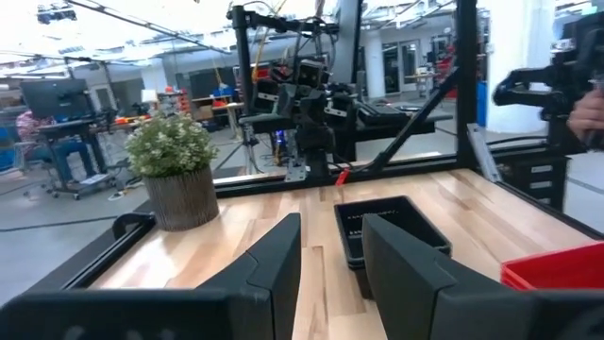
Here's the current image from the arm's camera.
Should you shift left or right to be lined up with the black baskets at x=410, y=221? right
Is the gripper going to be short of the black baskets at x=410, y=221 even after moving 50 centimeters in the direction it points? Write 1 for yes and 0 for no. 0
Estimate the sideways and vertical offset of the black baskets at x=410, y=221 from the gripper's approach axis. right by 13.6 centimeters, then down by 15.3 centimeters
